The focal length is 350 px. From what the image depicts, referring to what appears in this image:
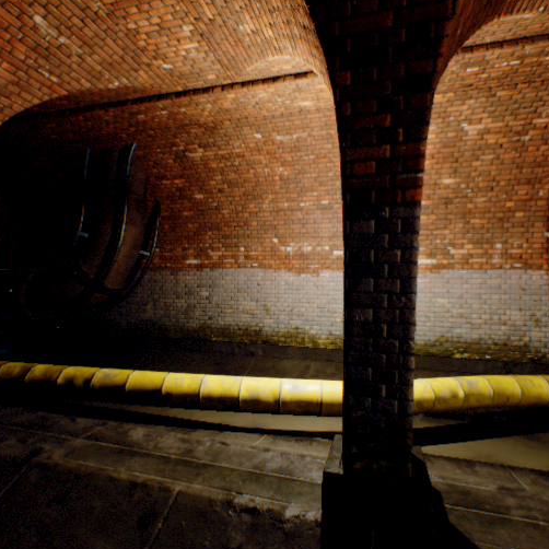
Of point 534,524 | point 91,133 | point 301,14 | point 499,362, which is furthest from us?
point 91,133

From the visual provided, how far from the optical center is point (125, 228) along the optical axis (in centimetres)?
707

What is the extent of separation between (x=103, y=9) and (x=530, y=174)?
21.8ft

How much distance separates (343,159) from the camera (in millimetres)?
2267

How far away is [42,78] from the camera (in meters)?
4.33

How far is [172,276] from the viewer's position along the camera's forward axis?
8.33 m

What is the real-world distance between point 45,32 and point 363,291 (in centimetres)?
451

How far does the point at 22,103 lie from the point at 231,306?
498 centimetres

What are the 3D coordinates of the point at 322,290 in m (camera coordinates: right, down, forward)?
(0.99, 0.34, 7.30)

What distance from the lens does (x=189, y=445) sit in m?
2.95

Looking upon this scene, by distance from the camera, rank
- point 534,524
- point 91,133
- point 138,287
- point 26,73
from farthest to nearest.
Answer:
point 138,287, point 91,133, point 26,73, point 534,524

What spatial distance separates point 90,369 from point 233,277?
149 inches

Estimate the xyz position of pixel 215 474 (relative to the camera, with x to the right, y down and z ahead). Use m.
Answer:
(-0.42, 1.45, 2.49)

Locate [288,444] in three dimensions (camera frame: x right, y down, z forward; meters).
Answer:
(0.15, 1.88, 3.80)

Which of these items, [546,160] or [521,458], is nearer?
[521,458]

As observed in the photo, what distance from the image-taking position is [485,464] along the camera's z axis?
350 centimetres

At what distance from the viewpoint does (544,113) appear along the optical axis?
532 centimetres

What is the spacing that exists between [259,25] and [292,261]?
4544 millimetres

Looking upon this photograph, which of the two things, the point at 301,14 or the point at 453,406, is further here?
the point at 453,406

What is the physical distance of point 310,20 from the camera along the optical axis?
2.31 m

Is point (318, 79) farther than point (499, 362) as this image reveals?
No

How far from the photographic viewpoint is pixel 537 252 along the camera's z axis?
20.4 ft

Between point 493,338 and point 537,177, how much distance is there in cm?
286
